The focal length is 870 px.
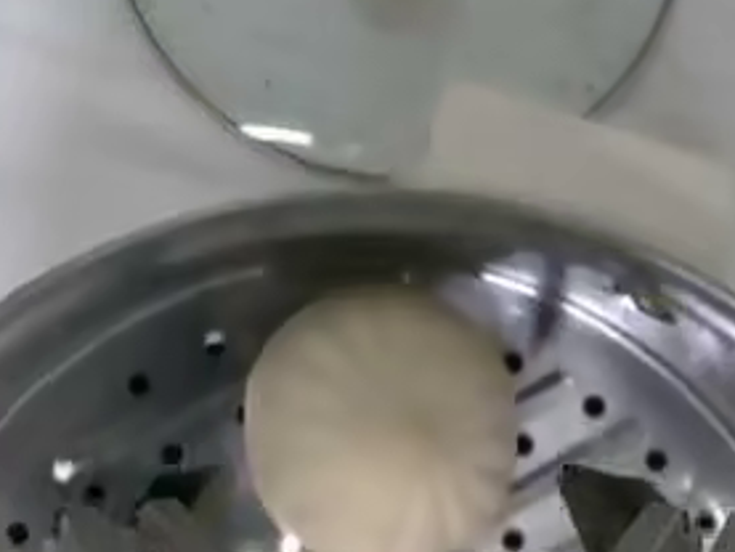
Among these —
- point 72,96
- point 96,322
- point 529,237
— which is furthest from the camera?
point 72,96

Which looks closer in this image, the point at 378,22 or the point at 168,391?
the point at 168,391

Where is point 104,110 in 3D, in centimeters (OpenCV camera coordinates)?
(-12.6, -7.9, 41.5)

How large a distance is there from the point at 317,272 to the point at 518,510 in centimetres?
9.4

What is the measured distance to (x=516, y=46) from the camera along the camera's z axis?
16.42 inches

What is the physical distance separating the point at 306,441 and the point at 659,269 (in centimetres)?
10.3

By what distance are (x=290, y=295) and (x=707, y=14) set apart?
297mm

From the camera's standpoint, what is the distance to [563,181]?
0.694ft

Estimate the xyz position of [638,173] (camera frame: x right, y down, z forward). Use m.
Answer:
(0.067, -0.025, 0.215)

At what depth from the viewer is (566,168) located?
0.213 metres

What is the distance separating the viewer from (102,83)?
0.416 metres

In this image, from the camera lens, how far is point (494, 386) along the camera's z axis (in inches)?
9.56

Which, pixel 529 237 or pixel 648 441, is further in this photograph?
pixel 648 441

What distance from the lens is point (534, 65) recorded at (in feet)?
1.363

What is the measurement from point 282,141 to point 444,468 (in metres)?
0.218

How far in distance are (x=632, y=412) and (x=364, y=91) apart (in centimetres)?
22.1

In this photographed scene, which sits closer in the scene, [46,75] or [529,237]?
[529,237]

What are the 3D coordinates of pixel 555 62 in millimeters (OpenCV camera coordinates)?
(90, -102, 416)

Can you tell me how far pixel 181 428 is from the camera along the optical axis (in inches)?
10.32

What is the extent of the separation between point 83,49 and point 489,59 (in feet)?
0.643

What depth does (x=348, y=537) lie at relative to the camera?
232 mm

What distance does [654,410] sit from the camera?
252 millimetres

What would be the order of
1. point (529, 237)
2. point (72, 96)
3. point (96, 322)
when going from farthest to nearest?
1. point (72, 96)
2. point (96, 322)
3. point (529, 237)
